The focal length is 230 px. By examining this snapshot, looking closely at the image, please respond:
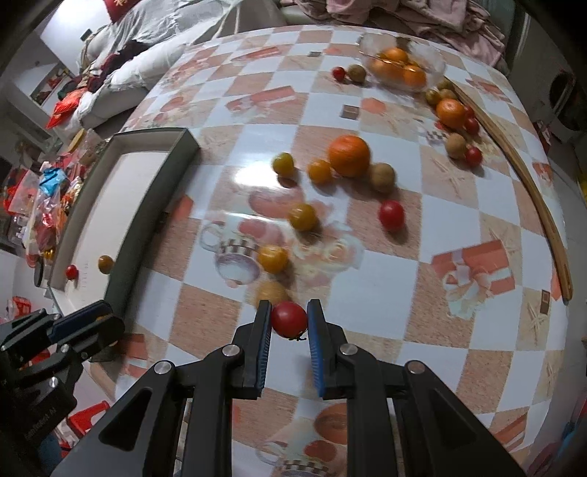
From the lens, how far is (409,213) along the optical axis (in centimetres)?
17.1

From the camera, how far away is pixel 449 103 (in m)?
0.162

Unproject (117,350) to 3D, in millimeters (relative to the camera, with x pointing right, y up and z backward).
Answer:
(-202, -118, -190)

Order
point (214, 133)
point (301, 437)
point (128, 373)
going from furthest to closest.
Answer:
point (214, 133) > point (128, 373) > point (301, 437)

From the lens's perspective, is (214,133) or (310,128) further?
(214,133)

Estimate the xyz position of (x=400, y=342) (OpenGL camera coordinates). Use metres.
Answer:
(0.085, -0.070, -0.146)

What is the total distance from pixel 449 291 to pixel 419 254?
0.041m

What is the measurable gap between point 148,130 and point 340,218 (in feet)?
0.921

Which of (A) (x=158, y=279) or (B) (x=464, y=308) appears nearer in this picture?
(B) (x=464, y=308)

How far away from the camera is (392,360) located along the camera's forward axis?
0.470 feet

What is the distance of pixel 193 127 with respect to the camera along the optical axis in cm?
25.6

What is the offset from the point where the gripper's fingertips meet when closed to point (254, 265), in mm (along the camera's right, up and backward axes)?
(-29, 24, -56)

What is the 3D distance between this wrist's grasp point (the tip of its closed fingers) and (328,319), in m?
0.047

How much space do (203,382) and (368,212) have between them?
0.552 feet

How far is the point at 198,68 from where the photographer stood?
0.326 metres

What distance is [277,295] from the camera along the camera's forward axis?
0.504 feet

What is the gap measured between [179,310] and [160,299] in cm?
2.8

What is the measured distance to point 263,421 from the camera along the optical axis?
0.146 meters

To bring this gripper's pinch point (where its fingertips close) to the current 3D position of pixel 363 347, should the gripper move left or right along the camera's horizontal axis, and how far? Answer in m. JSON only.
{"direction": "right", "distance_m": 0.055}

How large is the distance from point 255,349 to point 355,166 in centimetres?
15.3

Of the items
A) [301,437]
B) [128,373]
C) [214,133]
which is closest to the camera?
[301,437]

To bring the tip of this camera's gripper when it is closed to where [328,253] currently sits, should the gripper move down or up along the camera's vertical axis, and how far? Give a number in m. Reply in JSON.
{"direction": "up", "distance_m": 0.034}

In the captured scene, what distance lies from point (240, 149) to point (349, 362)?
0.742 ft

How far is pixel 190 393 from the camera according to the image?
64mm

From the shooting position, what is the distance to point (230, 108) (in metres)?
0.252

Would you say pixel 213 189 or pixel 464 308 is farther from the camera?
pixel 213 189

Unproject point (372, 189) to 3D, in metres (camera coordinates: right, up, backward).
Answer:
(0.074, 0.054, -0.183)
